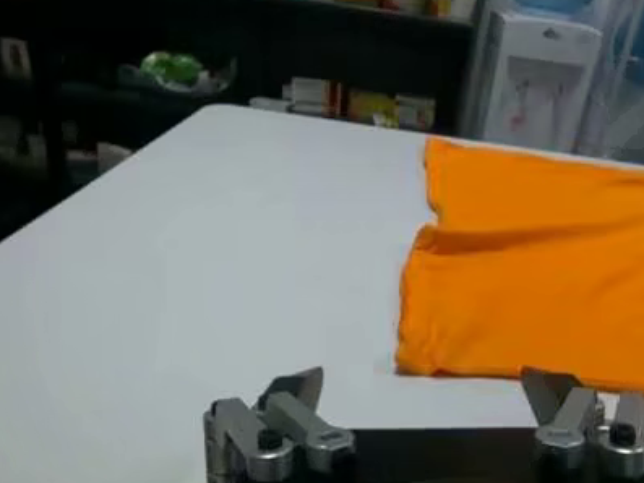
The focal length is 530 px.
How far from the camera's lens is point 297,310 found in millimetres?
356

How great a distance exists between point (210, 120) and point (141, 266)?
33.8 cm

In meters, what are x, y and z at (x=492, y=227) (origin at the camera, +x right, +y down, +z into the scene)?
(0.153, -0.012, 0.464)

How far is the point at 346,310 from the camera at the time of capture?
358mm

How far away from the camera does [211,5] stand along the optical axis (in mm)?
1964

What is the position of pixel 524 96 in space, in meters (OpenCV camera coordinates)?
(0.623, -0.448, 1.576)

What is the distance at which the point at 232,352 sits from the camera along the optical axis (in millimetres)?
320

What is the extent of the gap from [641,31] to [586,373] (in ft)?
5.225

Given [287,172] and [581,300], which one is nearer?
[581,300]

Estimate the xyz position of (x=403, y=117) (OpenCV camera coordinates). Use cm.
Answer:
(29.3, -44.3, 189.6)

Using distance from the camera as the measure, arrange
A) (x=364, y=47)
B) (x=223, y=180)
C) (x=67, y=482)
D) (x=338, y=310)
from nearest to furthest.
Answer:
(x=67, y=482) < (x=338, y=310) < (x=223, y=180) < (x=364, y=47)

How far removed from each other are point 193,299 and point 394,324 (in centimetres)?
13.3

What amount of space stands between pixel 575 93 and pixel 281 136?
1253 millimetres

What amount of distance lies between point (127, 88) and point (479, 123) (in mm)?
1192

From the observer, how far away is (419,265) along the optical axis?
0.399 metres

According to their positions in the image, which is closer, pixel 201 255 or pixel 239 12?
pixel 201 255

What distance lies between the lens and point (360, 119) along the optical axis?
192.3 cm

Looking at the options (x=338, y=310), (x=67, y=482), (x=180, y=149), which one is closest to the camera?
(x=67, y=482)

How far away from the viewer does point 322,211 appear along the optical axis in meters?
0.486

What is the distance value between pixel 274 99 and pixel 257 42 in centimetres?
20.5

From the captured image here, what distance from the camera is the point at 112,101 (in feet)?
6.188

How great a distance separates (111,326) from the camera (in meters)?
0.336

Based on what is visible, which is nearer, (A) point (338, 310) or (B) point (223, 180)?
(A) point (338, 310)
